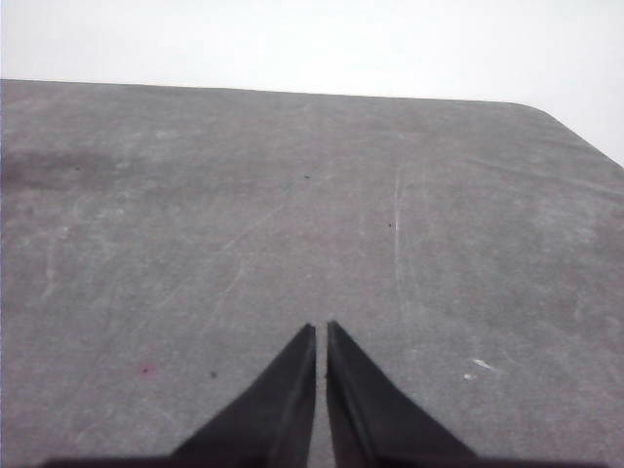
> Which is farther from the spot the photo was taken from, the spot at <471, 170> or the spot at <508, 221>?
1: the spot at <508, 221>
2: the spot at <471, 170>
2
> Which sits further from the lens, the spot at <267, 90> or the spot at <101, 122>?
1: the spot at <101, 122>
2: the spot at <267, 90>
2
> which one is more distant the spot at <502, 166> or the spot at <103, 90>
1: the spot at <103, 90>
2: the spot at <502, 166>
1
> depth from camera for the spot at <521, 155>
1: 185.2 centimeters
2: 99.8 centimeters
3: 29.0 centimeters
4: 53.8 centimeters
4
